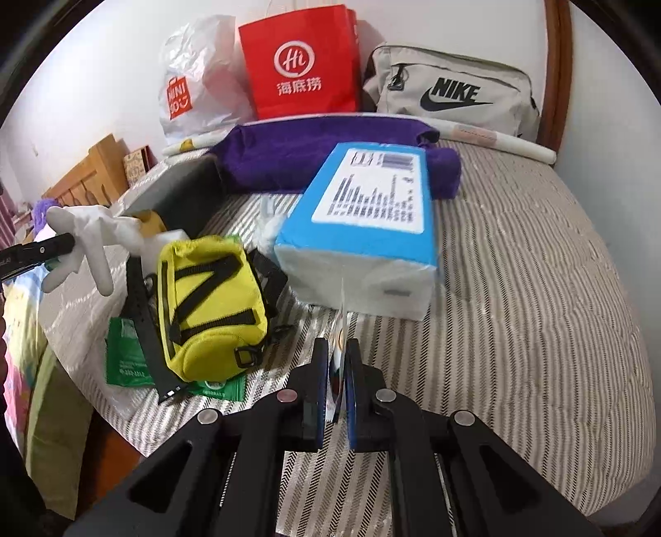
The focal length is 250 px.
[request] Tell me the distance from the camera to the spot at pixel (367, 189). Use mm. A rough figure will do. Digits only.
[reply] 161
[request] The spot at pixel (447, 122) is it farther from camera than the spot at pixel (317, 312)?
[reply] yep
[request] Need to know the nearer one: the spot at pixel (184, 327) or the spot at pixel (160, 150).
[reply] spot at pixel (184, 327)
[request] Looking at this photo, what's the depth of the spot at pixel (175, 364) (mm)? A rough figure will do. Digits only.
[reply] 120
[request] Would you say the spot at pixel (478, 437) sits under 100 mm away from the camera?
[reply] yep
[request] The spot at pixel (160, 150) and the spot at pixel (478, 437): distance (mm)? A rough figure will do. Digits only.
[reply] 1069
